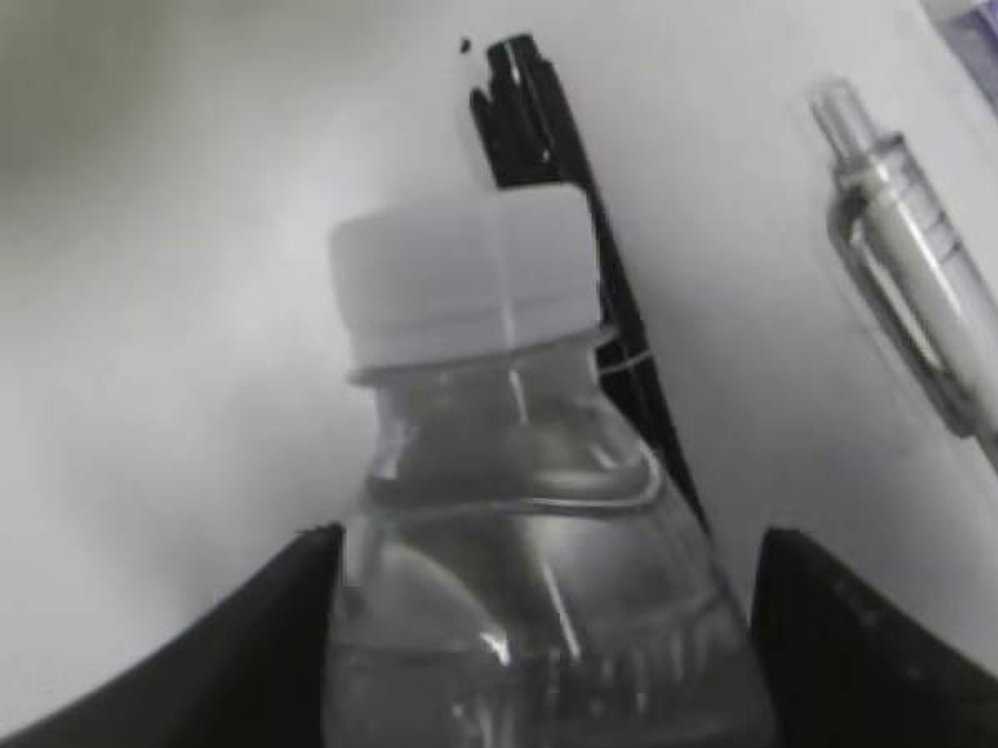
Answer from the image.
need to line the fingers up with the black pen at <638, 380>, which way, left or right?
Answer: Right, as far as I can tell.
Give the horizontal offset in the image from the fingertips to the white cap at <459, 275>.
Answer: Best guess: 1.2 centimetres left.
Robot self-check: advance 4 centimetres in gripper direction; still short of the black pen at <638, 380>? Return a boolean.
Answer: false
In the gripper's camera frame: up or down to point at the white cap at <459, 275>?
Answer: That's a move up.
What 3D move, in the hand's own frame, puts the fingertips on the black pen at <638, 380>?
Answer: Move the gripper 1.4 centimetres right, 2.8 centimetres up and 2.1 centimetres forward.
